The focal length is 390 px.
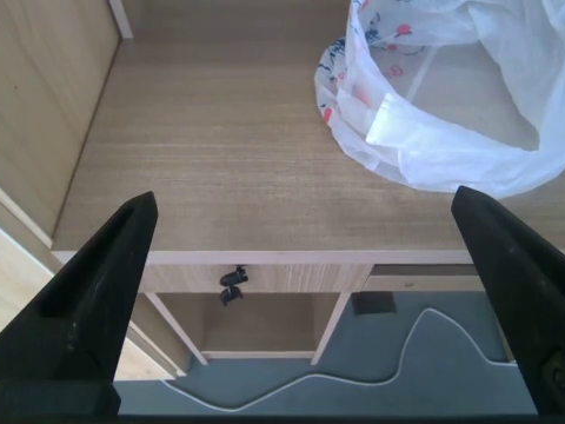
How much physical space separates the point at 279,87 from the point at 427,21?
8.65 inches

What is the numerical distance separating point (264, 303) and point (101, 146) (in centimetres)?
58.8

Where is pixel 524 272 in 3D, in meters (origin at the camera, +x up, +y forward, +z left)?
(-0.014, 0.092, -0.057)

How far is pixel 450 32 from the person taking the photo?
516mm

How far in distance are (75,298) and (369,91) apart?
1.084 feet

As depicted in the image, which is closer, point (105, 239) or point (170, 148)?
point (105, 239)

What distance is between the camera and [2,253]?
33.1cm

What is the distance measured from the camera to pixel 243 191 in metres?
0.385

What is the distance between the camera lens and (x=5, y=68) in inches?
11.51

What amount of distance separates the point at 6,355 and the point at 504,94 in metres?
0.540

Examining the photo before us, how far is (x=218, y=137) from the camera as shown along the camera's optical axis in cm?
42.5

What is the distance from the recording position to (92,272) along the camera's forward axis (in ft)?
0.305

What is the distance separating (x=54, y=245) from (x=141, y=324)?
0.944 feet

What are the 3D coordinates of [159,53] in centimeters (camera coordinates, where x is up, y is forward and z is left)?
(20.7, 50.4, 16.1)

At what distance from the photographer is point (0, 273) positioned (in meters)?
0.362

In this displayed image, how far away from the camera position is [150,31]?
1.749ft

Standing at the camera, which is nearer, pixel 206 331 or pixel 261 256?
pixel 261 256

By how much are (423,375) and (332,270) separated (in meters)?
0.702

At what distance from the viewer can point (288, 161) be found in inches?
16.04

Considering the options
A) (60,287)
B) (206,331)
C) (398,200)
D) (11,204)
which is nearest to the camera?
(60,287)

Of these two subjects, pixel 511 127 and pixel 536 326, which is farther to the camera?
pixel 511 127

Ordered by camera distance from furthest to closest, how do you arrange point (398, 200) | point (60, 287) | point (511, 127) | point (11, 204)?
1. point (511, 127)
2. point (398, 200)
3. point (11, 204)
4. point (60, 287)

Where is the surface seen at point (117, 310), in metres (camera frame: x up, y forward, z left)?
(-0.025, 0.095, 0.041)
